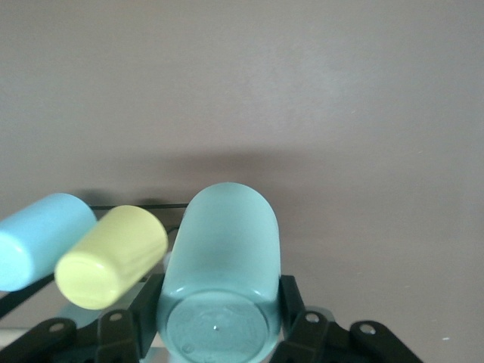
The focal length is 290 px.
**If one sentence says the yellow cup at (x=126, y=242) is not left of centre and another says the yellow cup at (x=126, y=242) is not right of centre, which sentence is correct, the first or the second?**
the second

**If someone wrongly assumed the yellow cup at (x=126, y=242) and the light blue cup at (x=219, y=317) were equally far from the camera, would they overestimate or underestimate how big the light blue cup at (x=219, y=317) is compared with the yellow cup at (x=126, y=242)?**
overestimate

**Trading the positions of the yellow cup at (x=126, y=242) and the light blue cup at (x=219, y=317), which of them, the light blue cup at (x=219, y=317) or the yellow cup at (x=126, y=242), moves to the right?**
the yellow cup

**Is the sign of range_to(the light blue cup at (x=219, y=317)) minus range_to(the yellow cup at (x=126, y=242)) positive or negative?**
negative

